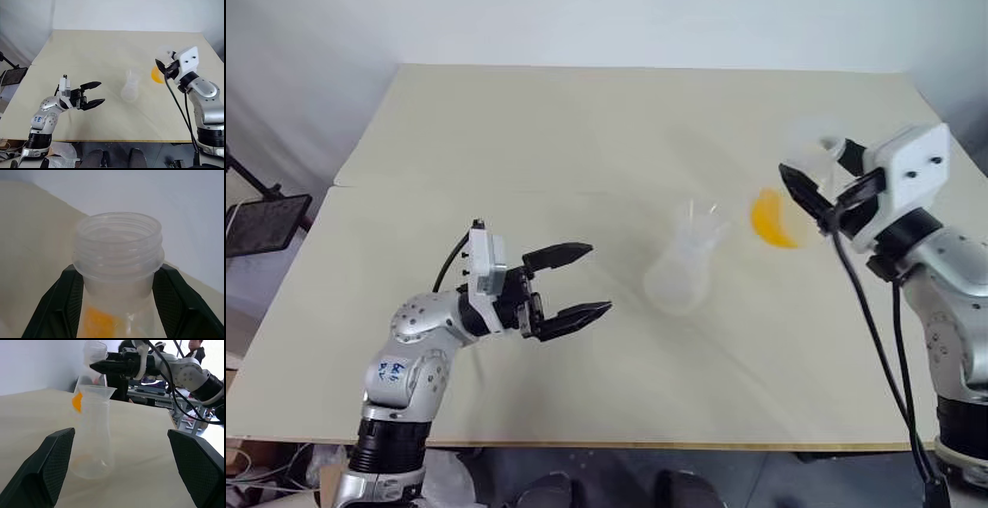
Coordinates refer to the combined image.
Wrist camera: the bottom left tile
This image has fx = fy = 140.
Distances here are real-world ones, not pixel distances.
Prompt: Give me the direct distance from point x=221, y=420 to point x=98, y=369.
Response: 11.6 in.

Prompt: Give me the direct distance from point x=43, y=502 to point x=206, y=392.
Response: 13.8 in.

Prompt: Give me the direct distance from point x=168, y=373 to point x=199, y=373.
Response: 2.5 in.

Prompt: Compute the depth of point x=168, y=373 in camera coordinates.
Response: 11.4 in.

